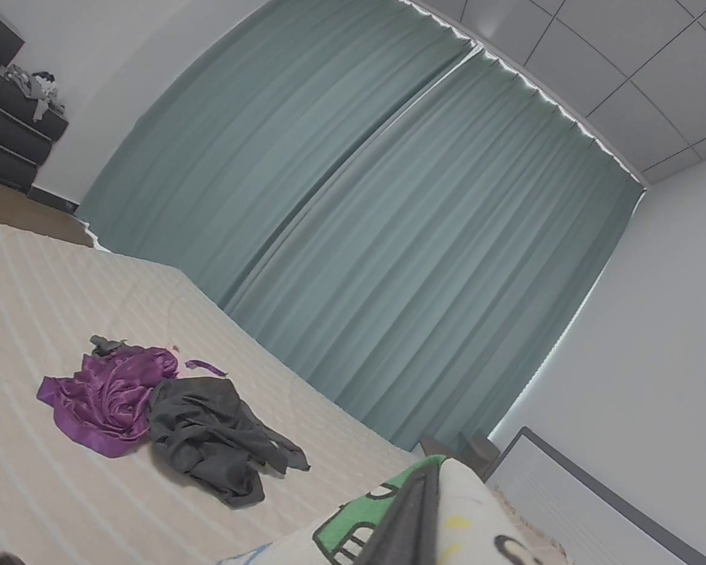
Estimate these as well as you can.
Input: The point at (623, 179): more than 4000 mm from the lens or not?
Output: No
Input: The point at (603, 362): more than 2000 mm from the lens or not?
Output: No
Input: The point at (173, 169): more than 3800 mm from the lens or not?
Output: No
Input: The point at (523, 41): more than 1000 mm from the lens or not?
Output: Yes
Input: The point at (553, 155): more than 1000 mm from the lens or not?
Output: Yes
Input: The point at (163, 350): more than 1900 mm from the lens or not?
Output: No
